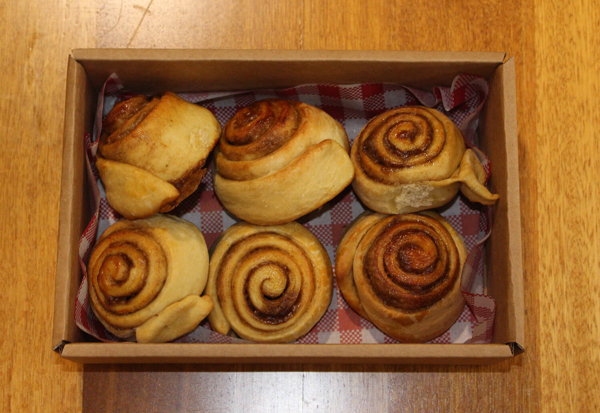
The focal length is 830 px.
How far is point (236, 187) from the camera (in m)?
0.51
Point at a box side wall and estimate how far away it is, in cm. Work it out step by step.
Position in the image: (288, 355)
Opposite edges: (63, 352), (510, 355)
Size in pixels = √((510 − 63)² + (355 − 352)²) = 447 px
Actual size ≈ 25.0 cm
Depth = focal length × actual size ÷ size in pixels = 830 × 25.0 ÷ 447 = 46.4 cm
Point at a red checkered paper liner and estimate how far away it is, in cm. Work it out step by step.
Position in the image: (333, 212)
Opposite edges: (93, 200), (489, 209)
Size in pixels = √((489 − 93)² + (209 − 200)²) = 396 px
Actual size ≈ 26.0 cm
Depth = focal length × actual size ÷ size in pixels = 830 × 26.0 ÷ 396 = 54.5 cm
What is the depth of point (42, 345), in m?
0.53
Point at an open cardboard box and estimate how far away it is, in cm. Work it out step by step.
Position in the image: (294, 74)
Opposite edges: (63, 178), (517, 200)
Size in pixels = √((517 − 63)² + (200 − 178)²) = 455 px
Actual size ≈ 27.2 cm
Depth = focal length × actual size ÷ size in pixels = 830 × 27.2 ÷ 455 = 49.6 cm
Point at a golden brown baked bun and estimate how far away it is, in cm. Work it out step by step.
Position in the image: (415, 162)
Opposite edges: (351, 153), (485, 173)
Size in pixels = √((485 − 351)² + (173 − 153)²) = 135 px
Actual size ≈ 8.2 cm
Depth = focal length × actual size ÷ size in pixels = 830 × 8.2 ÷ 135 = 50.4 cm
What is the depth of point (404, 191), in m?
0.50
